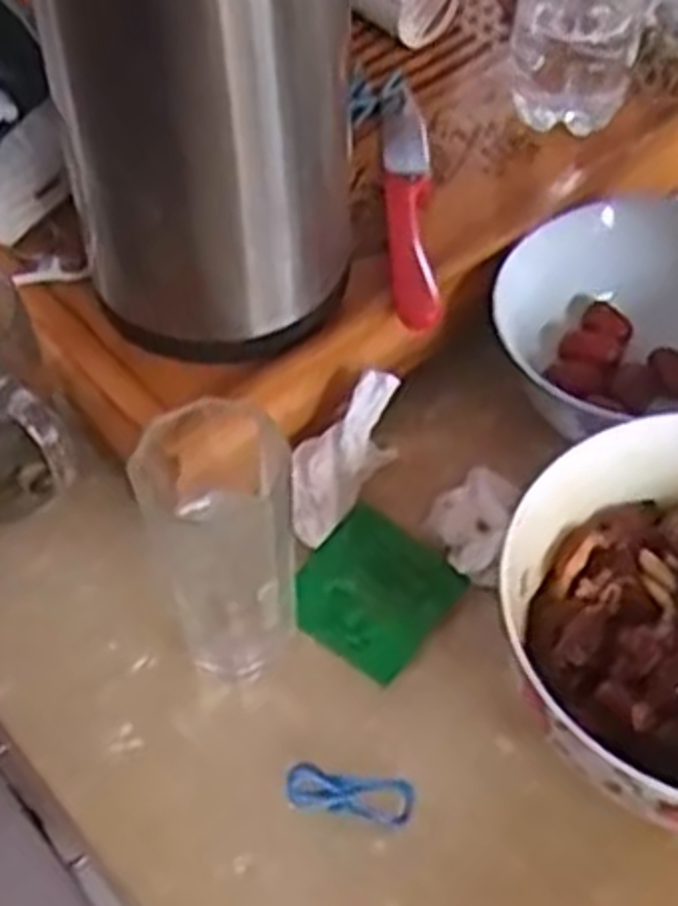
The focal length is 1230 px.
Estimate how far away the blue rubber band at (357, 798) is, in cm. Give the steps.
Opposite edges: (284, 784), (414, 807)
Physical size across the line of sight ≈ 5.4 cm
Size in pixels = √((414 - 284)² + (807 - 784)²) = 132 px
Depth = focal length · physical size / size in pixels = 1230 · 5.4 / 132 = 50.3 cm
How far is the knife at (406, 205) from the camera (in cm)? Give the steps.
Opposite edges: (398, 84), (419, 332)
Physical size across the line of sight ≈ 12.7 cm
Size in pixels = √((419 - 398)² + (332 - 84)²) = 249 px
Depth = focal length · physical size / size in pixels = 1230 · 12.7 / 249 = 62.7 cm
